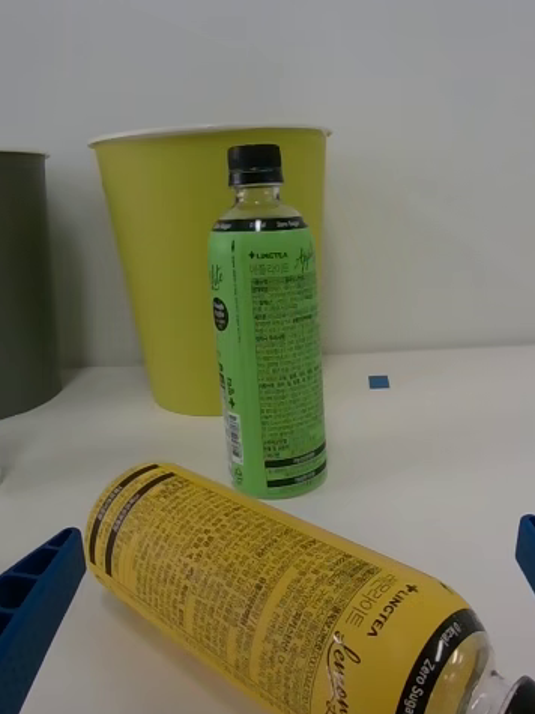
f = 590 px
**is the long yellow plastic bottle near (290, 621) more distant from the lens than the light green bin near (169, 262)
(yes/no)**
No

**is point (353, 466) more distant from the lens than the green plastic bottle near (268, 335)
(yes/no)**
Yes

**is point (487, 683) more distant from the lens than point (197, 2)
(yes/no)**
No

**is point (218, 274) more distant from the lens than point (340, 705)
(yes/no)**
Yes

